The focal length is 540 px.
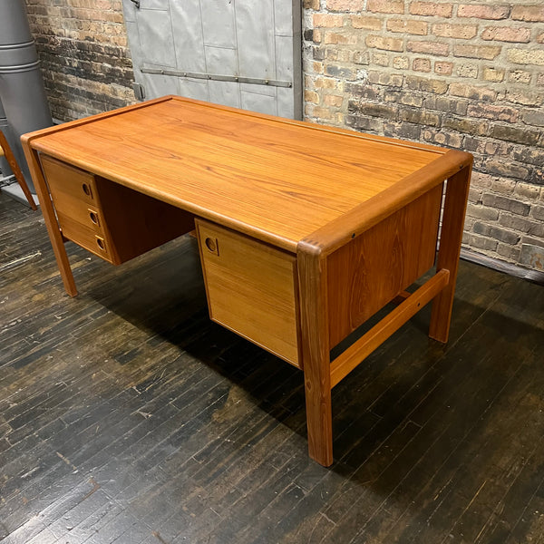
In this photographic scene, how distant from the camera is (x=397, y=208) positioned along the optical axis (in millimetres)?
1341

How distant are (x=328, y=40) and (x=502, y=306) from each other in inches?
54.9

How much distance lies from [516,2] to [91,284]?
2.04m

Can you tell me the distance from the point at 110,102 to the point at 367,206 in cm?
313

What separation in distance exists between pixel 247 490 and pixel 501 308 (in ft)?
4.15

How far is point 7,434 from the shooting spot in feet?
5.56

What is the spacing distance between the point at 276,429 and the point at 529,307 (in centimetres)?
116

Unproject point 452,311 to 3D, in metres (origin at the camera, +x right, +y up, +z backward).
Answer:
(0.72, -0.16, -2.13)

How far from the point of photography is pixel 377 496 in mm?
1430

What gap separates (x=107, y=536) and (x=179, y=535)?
184 mm

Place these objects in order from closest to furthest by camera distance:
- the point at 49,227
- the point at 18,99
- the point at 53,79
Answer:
the point at 49,227, the point at 18,99, the point at 53,79

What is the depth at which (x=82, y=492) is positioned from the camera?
1.49 m

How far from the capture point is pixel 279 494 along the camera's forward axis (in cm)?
145

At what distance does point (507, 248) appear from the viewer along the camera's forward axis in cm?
233

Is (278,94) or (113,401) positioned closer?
(113,401)

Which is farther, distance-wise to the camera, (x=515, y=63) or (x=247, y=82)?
(x=247, y=82)

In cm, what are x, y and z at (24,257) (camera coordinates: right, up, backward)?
(-124, 7, -270)

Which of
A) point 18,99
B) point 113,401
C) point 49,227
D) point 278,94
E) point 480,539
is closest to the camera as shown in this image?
point 480,539

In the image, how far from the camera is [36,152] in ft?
6.79

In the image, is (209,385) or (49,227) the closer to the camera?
(209,385)

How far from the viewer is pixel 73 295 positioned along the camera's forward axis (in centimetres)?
237

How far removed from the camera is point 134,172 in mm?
1622

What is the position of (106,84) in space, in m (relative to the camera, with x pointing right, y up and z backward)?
(-1.18, 1.33, -3.83)
